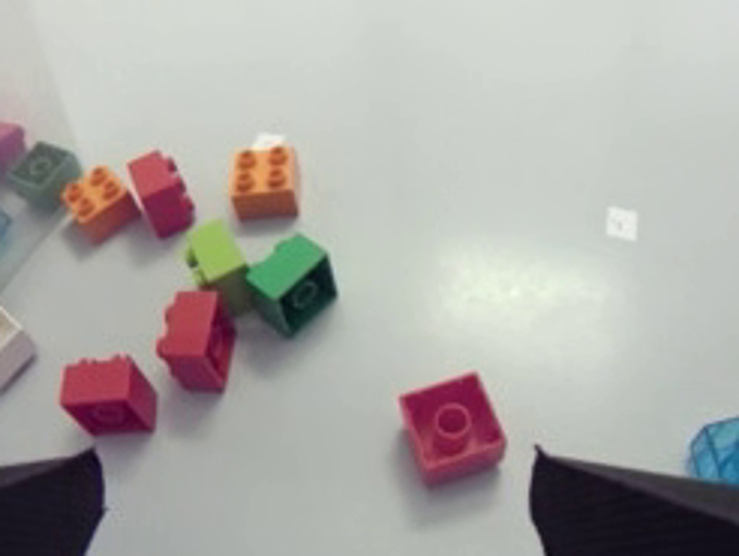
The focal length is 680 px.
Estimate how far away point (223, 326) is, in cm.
29.4
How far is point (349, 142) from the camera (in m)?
0.367
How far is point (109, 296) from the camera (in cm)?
33.2
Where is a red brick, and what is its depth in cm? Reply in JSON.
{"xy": [449, 425], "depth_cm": 24.9}
